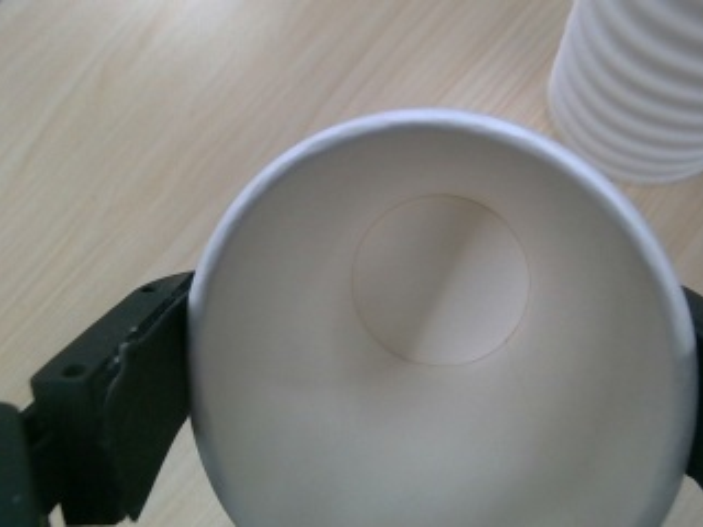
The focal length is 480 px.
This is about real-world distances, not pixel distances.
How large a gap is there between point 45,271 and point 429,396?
227mm

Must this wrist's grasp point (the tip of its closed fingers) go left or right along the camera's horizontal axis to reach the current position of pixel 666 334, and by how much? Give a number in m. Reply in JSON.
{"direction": "right", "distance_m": 0.031}

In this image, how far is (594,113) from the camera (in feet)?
0.619

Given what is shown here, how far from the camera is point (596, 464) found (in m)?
0.076

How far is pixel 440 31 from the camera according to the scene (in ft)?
0.811

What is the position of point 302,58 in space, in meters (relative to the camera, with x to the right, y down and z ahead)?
(-0.027, -0.111, 0.257)

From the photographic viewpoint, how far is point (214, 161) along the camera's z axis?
24.9 centimetres

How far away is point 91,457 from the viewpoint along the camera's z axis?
0.062 m

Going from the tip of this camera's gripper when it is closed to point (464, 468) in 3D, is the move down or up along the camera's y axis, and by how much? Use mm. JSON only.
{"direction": "down", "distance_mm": 32}

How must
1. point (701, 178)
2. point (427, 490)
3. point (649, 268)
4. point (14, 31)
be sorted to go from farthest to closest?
point (14, 31)
point (701, 178)
point (427, 490)
point (649, 268)

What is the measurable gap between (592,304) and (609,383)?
0.044 ft

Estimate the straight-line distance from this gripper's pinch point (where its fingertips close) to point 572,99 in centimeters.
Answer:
13.9

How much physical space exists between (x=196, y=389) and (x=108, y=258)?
0.631 feet

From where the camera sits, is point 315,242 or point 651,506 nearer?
point 651,506

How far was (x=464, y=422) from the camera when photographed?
100mm

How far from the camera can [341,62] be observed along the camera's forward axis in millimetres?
252

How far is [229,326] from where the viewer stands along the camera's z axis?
87mm

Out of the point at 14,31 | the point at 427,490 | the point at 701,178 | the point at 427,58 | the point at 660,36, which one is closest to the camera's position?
the point at 427,490

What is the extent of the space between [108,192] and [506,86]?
0.213m

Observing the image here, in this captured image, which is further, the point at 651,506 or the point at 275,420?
the point at 275,420

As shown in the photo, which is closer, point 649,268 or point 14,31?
point 649,268

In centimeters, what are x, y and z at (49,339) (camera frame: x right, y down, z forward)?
(-15.1, 3.8, 23.9)

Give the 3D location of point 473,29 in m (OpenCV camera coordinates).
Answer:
(0.063, -0.121, 0.244)

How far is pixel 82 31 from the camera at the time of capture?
0.288 metres

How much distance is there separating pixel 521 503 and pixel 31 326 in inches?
9.87

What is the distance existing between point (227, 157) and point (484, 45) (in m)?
0.144

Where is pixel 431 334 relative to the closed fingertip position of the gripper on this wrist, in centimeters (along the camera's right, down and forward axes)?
(0.9, 1.0, 0.7)
